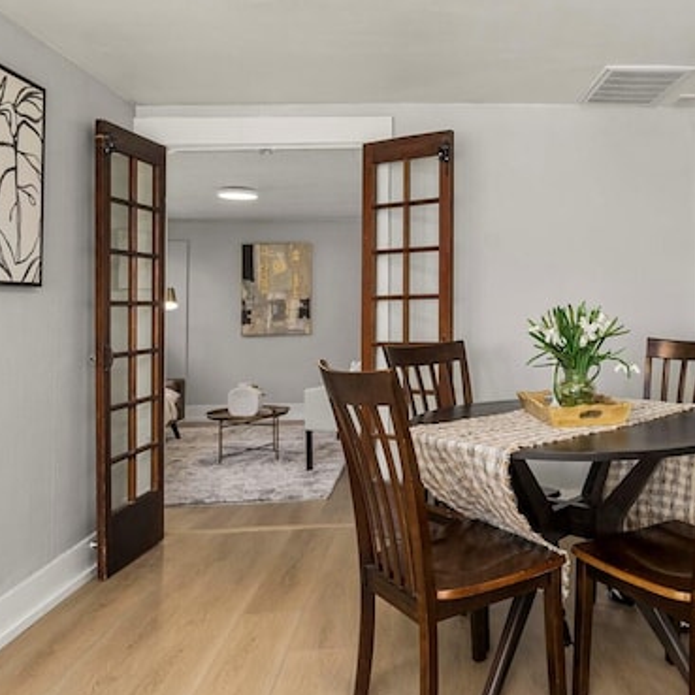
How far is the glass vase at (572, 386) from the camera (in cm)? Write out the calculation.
Edge pixels: (552, 388), (595, 388)
Physical size ~ 15.4 cm
Size in the image = 595 - 552 = 43 px
Focal length ~ 640 px
Distance = focal length * physical size / size in the image = 640 * 15.4 / 43 = 229.2 cm
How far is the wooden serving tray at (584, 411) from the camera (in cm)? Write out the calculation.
Edge pixels: (520, 403), (631, 413)
Physical size ~ 38.2 cm
Size in the image = sqrt((631 - 520)**2 + (413 - 403)**2) = 111 px
Distance = focal length * physical size / size in the image = 640 * 38.2 / 111 = 220.3 cm
